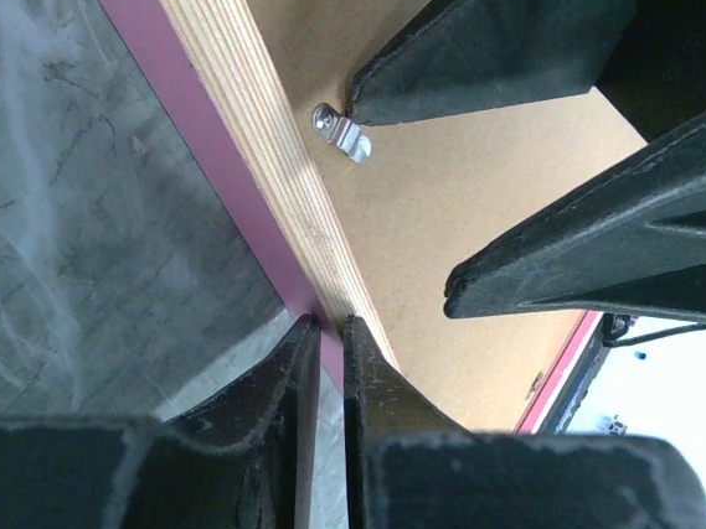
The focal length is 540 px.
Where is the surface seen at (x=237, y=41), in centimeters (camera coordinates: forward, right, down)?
(9.2, -2.0, -3.9)

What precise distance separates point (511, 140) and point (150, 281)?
0.16 meters

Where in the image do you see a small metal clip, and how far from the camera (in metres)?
[344,130], 0.136 metres

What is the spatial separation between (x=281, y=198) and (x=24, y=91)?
49 millimetres

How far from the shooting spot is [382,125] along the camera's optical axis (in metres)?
0.14

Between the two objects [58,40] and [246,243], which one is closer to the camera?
[58,40]

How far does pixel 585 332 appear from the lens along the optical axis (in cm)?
42.8

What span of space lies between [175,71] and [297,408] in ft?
0.20

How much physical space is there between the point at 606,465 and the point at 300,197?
93 millimetres

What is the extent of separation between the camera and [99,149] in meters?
0.10

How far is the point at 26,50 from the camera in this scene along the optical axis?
0.282 ft

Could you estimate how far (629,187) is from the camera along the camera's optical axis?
83mm

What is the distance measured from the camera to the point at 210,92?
93mm

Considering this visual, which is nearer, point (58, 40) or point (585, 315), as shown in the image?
point (58, 40)

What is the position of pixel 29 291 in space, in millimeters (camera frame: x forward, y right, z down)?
(99, -60, 5)

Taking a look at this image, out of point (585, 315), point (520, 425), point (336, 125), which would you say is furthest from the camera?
point (585, 315)

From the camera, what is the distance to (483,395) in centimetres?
29.6

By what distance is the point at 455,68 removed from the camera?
13.1 centimetres
